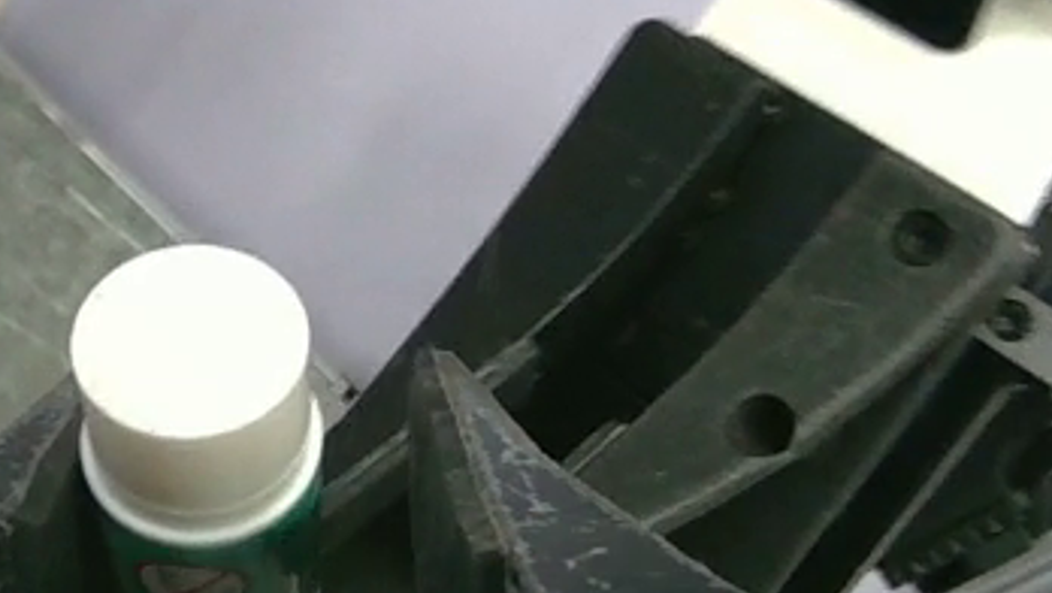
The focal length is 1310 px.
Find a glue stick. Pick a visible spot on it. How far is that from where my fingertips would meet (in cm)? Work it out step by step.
Where the fingertips would meet: pixel (281, 370), depth ≈ 14.9 cm
Glue stick: pixel (191, 331), depth ≈ 9.9 cm
Forward = object depth − fingertip depth = 9.9 − 14.9 = -5.0 cm
Right of the fingertips ≈ -0.5 cm
Down from the fingertips ≈ -0.9 cm
Distance = √(forward² + right² + down²) = √((-5.0)² + (-0.5)² + (-0.9)²) = 5.1 cm
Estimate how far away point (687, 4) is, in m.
0.774
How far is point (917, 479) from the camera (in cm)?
19.0
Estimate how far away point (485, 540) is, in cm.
9.1
